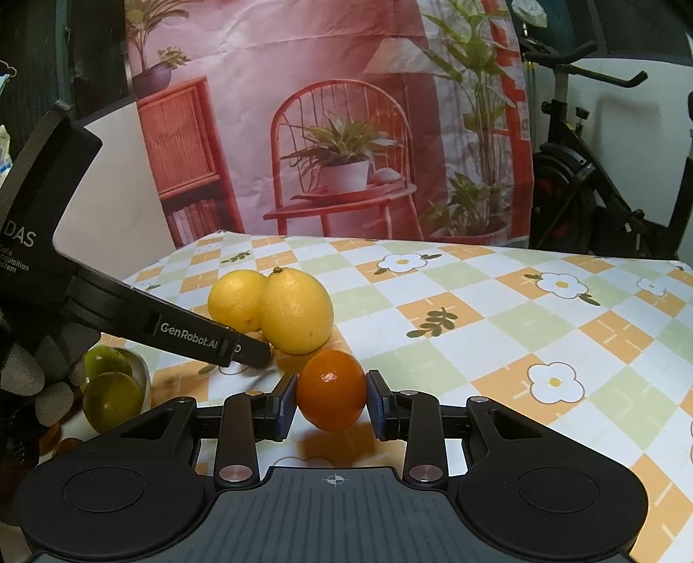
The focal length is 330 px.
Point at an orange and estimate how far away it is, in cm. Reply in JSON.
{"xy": [330, 388], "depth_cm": 12.9}
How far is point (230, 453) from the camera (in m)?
0.065
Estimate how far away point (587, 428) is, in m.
0.127
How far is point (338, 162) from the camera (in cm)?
82.7
